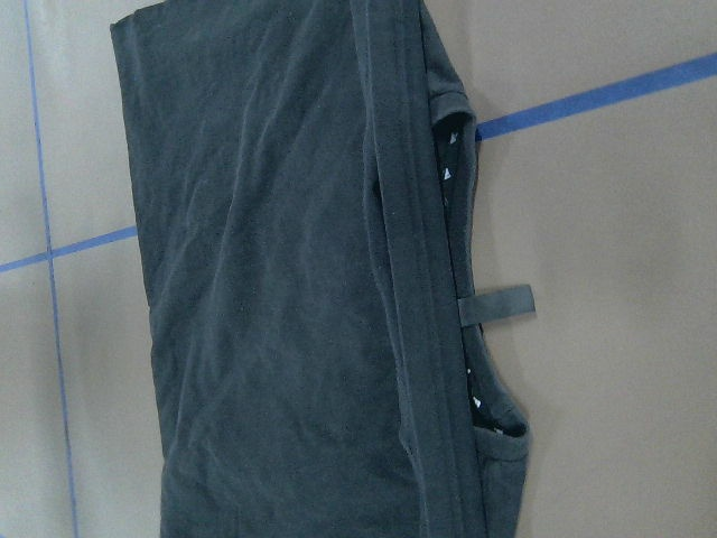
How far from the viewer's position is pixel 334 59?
1.155 feet

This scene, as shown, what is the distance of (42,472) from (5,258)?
0.29 metres

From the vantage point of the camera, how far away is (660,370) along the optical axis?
24.8cm

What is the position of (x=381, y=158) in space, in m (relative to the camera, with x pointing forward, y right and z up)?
(0.309, 0.013, 0.065)

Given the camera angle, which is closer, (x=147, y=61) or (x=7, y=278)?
(x=147, y=61)

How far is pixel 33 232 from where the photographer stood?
658 millimetres

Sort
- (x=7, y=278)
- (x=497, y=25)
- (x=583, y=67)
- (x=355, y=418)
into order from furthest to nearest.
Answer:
1. (x=7, y=278)
2. (x=355, y=418)
3. (x=497, y=25)
4. (x=583, y=67)

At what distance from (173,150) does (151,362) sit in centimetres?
20.1

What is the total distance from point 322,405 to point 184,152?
0.25 metres

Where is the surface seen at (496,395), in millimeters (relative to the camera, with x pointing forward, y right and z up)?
(291, 77, -72)

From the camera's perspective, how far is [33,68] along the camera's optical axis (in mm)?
639

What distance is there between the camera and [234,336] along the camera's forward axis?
0.43 m

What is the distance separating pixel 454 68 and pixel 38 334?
622 mm

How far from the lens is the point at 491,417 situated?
0.965ft

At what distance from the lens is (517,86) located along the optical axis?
281 mm

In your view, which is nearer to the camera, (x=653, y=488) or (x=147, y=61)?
(x=653, y=488)

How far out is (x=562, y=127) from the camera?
0.27m

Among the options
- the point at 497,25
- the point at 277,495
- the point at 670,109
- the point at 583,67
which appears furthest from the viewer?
the point at 277,495

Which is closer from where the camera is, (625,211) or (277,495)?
(625,211)

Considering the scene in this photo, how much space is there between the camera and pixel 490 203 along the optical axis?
296 mm

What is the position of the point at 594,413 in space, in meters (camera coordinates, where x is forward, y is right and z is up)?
(0.266, 0.121, -0.075)

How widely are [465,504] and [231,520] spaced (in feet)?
0.77

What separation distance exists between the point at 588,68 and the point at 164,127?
365 millimetres
